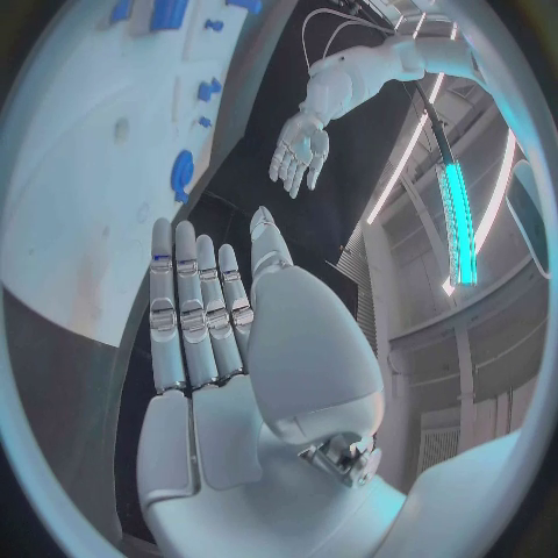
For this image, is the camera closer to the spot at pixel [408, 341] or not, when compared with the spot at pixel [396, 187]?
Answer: Yes.
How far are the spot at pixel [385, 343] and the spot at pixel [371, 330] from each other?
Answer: The distance is about 1.1 feet.
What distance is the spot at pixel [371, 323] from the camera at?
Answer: I'd say 5.1 feet.
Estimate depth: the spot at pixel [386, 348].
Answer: The depth is 5.2 feet.
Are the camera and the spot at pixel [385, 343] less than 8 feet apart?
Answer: Yes.
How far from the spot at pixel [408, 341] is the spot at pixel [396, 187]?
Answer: roughly 6.8 feet
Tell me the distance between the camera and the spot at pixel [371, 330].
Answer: That's 5.0 feet.
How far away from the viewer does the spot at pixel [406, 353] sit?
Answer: Estimated at 5.4 feet.
